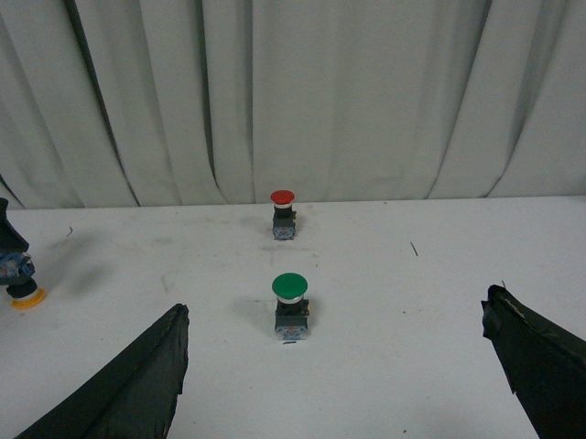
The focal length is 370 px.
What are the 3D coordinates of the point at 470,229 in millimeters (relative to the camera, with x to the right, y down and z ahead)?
(302, 8, 620)

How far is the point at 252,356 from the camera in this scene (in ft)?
1.334

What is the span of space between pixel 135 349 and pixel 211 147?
23.30 inches

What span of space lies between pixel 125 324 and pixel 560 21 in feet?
2.387

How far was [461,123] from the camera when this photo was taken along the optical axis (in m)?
0.601

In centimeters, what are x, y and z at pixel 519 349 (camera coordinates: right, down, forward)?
(5.4, 3.0, 8.6)

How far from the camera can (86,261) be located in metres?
0.570

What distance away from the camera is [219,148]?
631 mm

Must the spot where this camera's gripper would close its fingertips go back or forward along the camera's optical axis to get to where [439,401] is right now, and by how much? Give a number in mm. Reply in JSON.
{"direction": "forward", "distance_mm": 254}

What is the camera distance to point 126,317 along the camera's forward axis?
463mm

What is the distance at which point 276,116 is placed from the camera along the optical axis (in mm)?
594

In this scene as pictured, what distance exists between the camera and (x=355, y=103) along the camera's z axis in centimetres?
58.6

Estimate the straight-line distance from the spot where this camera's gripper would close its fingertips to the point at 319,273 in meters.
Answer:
0.432

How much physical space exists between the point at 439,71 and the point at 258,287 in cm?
42.7

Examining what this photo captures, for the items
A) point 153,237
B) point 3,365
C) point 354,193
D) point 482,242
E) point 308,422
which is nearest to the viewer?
point 308,422

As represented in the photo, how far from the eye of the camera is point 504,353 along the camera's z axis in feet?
0.304

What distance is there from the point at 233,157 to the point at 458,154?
396 millimetres

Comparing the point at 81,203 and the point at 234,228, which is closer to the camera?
the point at 234,228

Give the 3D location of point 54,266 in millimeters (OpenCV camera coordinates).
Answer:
(-371, 66, 561)

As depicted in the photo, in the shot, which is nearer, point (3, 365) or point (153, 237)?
point (3, 365)

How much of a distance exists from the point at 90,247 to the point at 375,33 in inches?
22.07

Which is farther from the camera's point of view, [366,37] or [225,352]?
[366,37]

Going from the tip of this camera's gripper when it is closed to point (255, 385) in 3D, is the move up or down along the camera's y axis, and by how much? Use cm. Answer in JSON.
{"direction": "down", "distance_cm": 14.5}

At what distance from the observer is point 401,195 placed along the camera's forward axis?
2.306 feet

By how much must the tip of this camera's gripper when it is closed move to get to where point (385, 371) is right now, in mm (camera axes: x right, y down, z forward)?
(89, 134, 285)

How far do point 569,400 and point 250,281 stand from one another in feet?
1.513

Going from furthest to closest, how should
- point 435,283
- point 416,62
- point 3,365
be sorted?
point 416,62, point 435,283, point 3,365
